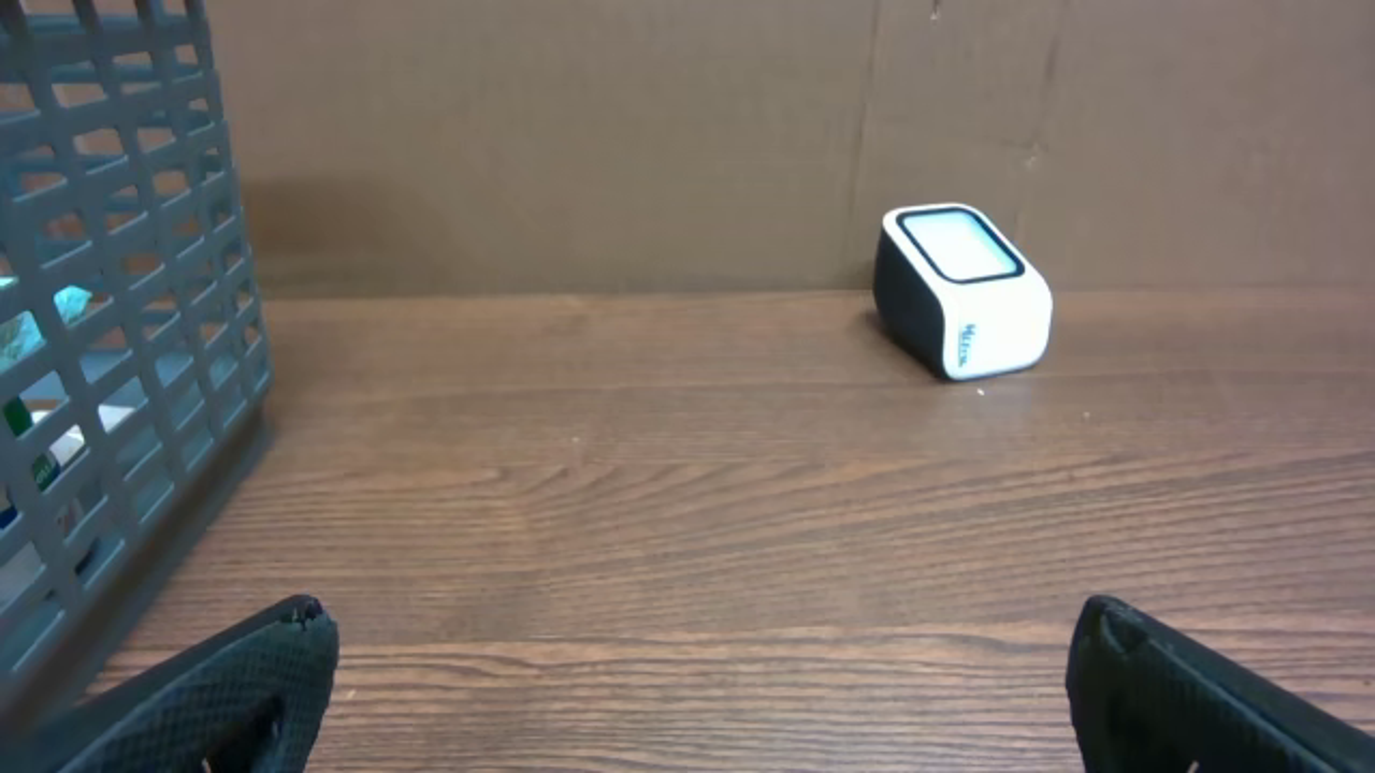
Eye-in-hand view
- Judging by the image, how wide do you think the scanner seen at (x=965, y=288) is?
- approx. 0.125 m
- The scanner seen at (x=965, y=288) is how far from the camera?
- approx. 0.471 m
